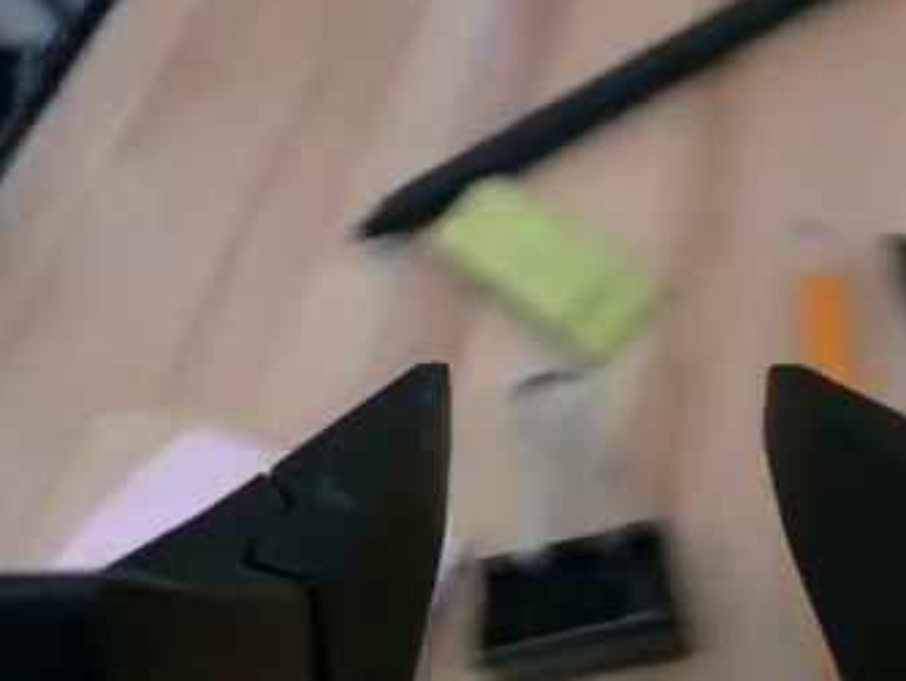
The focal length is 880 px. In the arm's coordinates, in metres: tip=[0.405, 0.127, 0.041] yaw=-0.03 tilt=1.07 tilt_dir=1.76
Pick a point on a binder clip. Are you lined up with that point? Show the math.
Binder clip: pixel (568, 590)
Where the gripper would land, going straight down: (692, 533)
Error right in the picture: about -0.019 m
Error up in the picture: about -0.010 m
Picture right, in the arm's axes = (cos(yaw), sin(yaw)) = (cos(-0.03), sin(-0.03)) = (1.000, -0.030)
Picture up, in the arm's axes = (-sin(yaw), cos(yaw)) = (0.030, 1.000)
Move = error right * picture right + error up * picture up = -0.019 * (1.000, -0.030) + (-0.010) * (0.030, 1.000) = (-0.019, -0.009) m
Target = tip + move = (0.405, 0.127) + (-0.019, -0.009) = (0.386, 0.118) m
Distance to move = sqrt((-0.019)^2 + (-0.009)^2) = 0.021 m
Lined up (within 0.02 m)? 0.021 >= 0.02, so no
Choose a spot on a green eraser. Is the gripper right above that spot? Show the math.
Green eraser: pixel (541, 267)
Where the gripper would land, going straight down: (692, 533)
Error right in the picture: about -0.024 m
Error up in the picture: about 0.056 m
Picture right, in the arm's axes = (cos(yaw), sin(yaw)) = (cos(-0.03), sin(-0.03)) = (1.000, -0.030)
Picture up, in the arm's axes = (-sin(yaw), cos(yaw)) = (0.030, 1.000)
Move = error right * picture right + error up * picture up = -0.024 * (1.000, -0.030) + 0.056 * (0.030, 1.000) = (-0.022, 0.057) m
Target = tip + move = (0.405, 0.127) + (-0.022, 0.057) = (0.383, 0.184) m
Distance to move = sqrt((-0.022)^2 + 0.057^2) = 0.061 m
Lined up (within 0.02 m)? 0.061 >= 0.02, so no
